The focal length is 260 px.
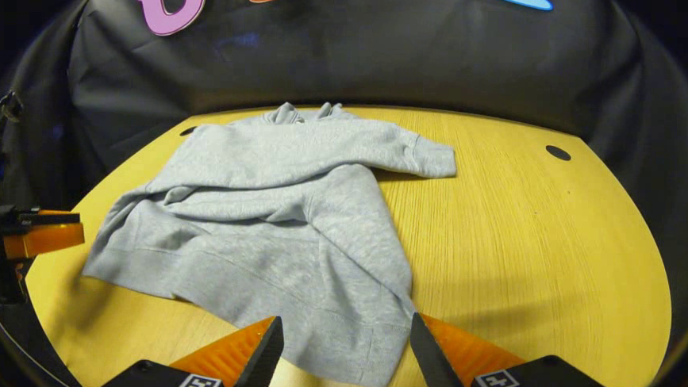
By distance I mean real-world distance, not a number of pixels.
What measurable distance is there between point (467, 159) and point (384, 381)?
1.059 ft

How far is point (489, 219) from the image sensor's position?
0.236 meters

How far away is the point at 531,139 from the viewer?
38.5 cm

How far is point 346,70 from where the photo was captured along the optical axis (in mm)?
483

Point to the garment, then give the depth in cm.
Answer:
(283,241), 23.3 cm

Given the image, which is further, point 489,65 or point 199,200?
point 489,65

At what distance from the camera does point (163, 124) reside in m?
0.629

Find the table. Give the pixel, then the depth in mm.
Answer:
[537, 256], 189 mm

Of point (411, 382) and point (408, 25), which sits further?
point (408, 25)

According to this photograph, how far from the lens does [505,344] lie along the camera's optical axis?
5.09 inches

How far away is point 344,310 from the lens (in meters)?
0.169

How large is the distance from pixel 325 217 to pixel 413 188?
112mm

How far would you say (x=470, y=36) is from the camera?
0.366 meters

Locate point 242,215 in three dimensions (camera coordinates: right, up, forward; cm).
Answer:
(-11.0, -2.5, 25.9)

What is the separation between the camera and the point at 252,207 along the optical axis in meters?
0.262

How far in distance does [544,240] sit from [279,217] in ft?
0.921

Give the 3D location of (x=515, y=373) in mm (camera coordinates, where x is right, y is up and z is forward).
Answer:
(63, -72, 53)

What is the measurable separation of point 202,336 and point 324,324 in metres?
0.106

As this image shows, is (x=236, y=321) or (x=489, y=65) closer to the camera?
(x=236, y=321)
